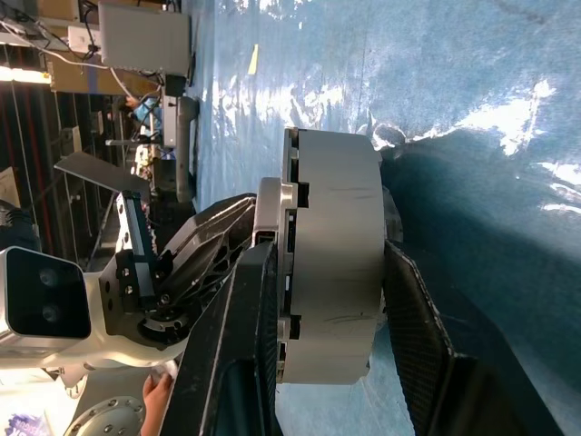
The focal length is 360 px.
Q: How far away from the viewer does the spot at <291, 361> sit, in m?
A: 0.103
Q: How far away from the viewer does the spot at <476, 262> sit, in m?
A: 0.100
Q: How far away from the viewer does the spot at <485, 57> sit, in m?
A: 0.095
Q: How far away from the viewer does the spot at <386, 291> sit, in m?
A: 0.092
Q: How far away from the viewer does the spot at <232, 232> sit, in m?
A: 0.152
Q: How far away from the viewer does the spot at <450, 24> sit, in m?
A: 0.105
